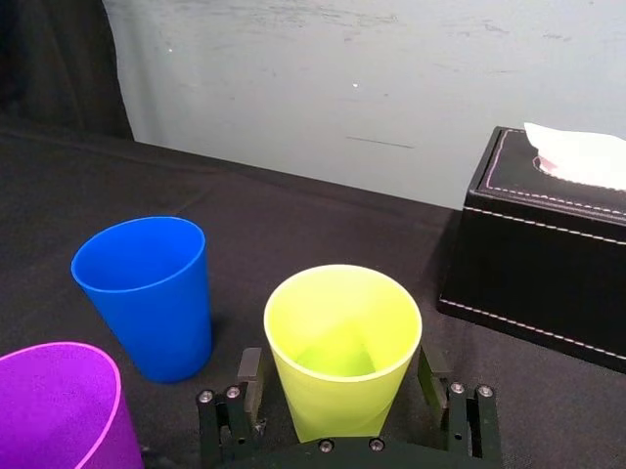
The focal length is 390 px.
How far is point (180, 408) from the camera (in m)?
0.21
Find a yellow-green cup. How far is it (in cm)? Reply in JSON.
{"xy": [342, 353], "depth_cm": 18.9}
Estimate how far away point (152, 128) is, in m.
0.90
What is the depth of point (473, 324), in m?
0.26
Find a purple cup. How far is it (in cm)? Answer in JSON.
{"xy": [59, 405], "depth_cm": 15.5}
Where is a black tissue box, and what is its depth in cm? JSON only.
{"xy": [548, 254], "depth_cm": 21.1}
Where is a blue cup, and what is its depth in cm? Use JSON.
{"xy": [148, 294], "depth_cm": 17.2}
